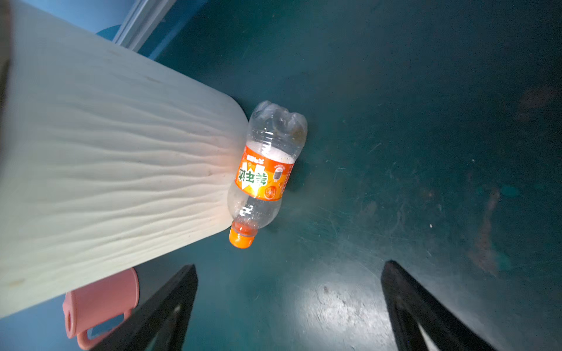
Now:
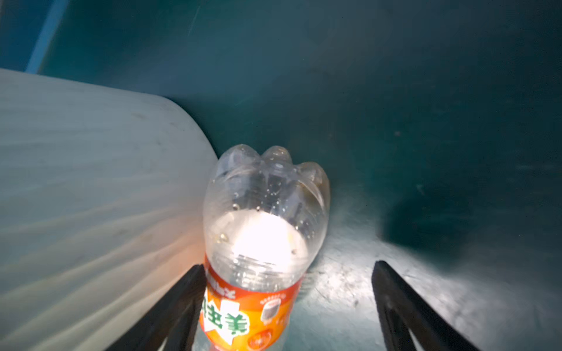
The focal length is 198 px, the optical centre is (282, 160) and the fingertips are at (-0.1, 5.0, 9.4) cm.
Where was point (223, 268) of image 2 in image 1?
[257, 146]
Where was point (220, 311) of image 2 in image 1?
[254, 172]
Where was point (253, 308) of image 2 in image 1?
[270, 169]
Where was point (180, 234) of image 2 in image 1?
[228, 147]
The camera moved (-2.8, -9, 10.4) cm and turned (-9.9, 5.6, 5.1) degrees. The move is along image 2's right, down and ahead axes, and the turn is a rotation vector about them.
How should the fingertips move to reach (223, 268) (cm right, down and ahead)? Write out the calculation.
Same point in image 1: (257, 146)
Lens distortion: small
Without the rotation = (257, 146) rotated by (9.9, -5.6, -5.1) degrees = (233, 114)
Shift in y = 114 - 268 = -154 px
Pixels from centre = 114 - 160 = -46 px
Depth = (focal length * move down - pixels from centre * move ahead) / shift = (198 * (-9) - (-46) * 10.4) / (-154) = (-1782 - (-478.4)) / (-154) = -1303.6 / (-154) = 8.5 cm
Right of the camera ~ -2.5 cm
Down from the camera ~ 4.3 cm
From the fingertips = (right, down, depth) - fingertips = (-2.5, 4.3, 8.5) - (-0.1, 5.0, 9.4) = (-2.4, -0.7, -0.9) cm
If I closed now, would that point be between the fingertips? maybe
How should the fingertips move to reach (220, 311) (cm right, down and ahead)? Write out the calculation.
Same point in image 1: (254, 172)
Lens distortion: small
Without the rotation = (254, 172) rotated by (9.9, -5.6, -5.1) degrees = (233, 141)
Shift in y = 141 - 311 = -170 px
Pixels from centre = 141 - 160 = -19 px
Depth = (focal length * move down - pixels from centre * move ahead) / shift = (198 * (-9) - (-19) * 10.4) / (-170) = (-1782 - (-197.6)) / (-170) = -1584.4 / (-170) = 9.3 cm
Right of the camera ~ -2.9 cm
Down from the camera ~ 6.7 cm
From the fingertips = (right, down, depth) - fingertips = (-2.9, 6.7, 9.3) - (-0.1, 5.0, 9.4) = (-2.8, 1.7, -0.1) cm
If I closed now, would that point be between the fingertips? maybe
